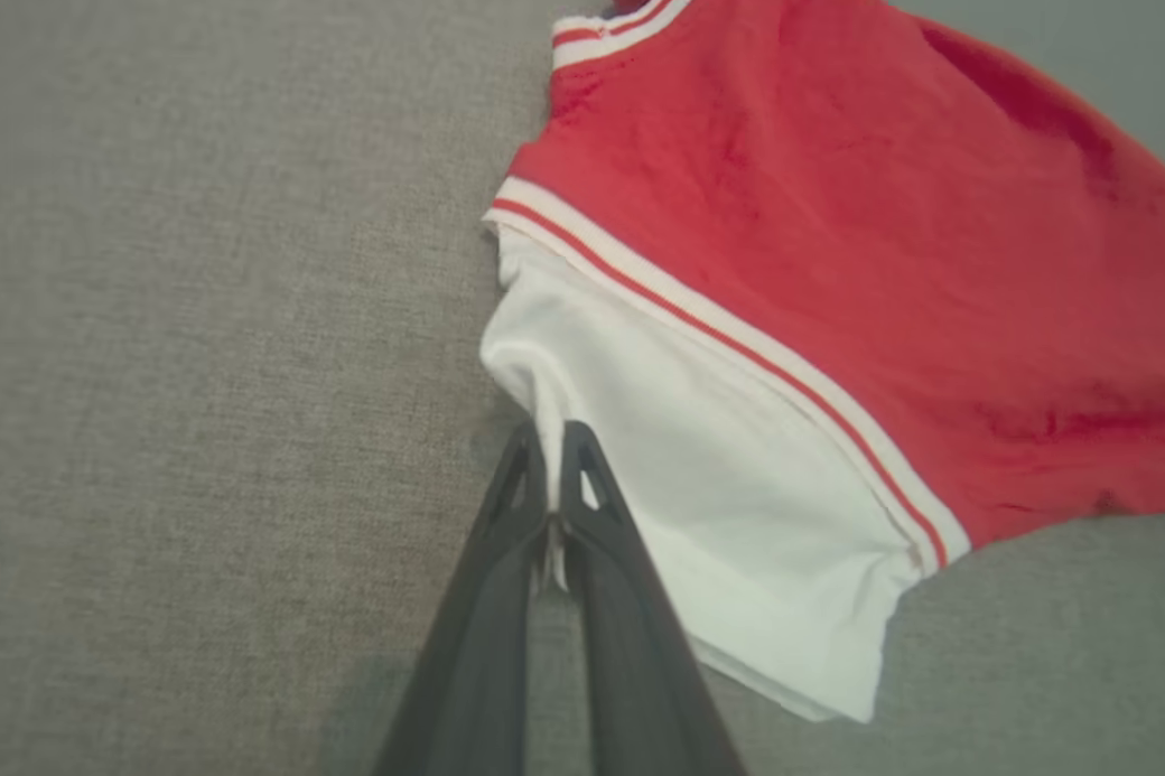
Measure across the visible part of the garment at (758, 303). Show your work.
Actual span ~ 21.2 cm
Edges: (512, 166), (1133, 512)
Span in pixels = sqrt((1133 - 512)**2 + (512 - 166)**2) = 711 px
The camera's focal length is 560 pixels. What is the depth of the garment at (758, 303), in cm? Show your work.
Distance from the camera = focal length * actual span / span in pixels = 560 * 21.2 / 711 = 16.7 cm
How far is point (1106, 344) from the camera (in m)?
0.167
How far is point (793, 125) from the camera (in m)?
0.184
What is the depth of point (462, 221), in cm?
16.2
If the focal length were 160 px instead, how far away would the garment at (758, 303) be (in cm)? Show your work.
Distance from the camera = focal length * actual span / span in pixels = 160 * 21.2 / 711 = 4.8 cm
